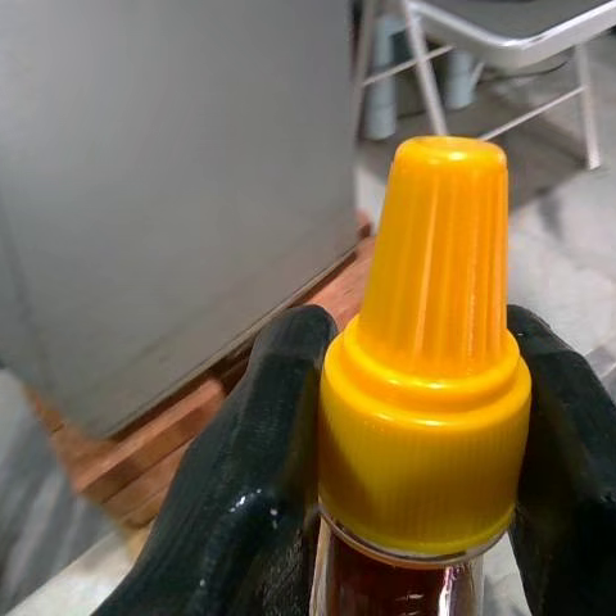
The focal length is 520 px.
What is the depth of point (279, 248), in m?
0.660
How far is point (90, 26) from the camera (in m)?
0.364
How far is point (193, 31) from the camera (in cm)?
41.5
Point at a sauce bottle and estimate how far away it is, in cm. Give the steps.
Pixel: (426, 372)
Edge pixels: (322, 374), (529, 380)
Apparent size = √((529 − 322)² + (380 − 374)²) = 207 px
Physical size ≈ 2.7 cm
Depth = focal length × physical size ÷ apparent size = 520 × 2.7 ÷ 207 = 6.8 cm
